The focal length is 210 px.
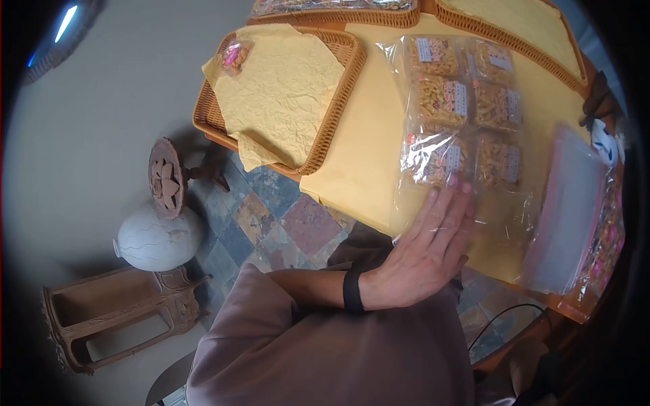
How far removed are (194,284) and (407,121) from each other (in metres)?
1.892

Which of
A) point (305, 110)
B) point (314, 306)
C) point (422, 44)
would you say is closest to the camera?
point (422, 44)

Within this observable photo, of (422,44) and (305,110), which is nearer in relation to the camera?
(422,44)

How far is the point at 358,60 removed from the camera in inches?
10.76

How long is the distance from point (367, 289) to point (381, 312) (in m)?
0.057

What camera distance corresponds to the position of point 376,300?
0.232m

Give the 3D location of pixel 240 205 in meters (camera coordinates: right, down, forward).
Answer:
(-0.562, 0.062, 1.408)

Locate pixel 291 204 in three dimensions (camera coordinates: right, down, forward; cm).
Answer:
(-16.7, 4.9, 124.1)

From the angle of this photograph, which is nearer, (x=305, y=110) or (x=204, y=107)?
(x=305, y=110)

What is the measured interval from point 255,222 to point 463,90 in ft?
4.470

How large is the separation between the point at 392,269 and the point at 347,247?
0.827 feet

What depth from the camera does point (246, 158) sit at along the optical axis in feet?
1.077

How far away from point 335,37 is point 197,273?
2.005 meters

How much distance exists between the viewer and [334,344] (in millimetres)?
192

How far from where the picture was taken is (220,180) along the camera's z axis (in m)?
1.427

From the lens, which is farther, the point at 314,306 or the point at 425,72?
the point at 314,306

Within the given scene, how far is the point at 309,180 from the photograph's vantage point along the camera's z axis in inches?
13.67

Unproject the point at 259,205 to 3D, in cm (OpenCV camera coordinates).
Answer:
(-39.5, 5.9, 133.5)

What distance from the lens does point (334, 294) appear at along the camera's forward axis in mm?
278

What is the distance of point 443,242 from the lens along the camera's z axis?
0.616 ft

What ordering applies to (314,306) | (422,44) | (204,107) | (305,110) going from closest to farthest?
1. (422,44)
2. (314,306)
3. (305,110)
4. (204,107)

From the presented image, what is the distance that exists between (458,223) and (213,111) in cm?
52.2

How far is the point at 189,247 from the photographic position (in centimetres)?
134.8
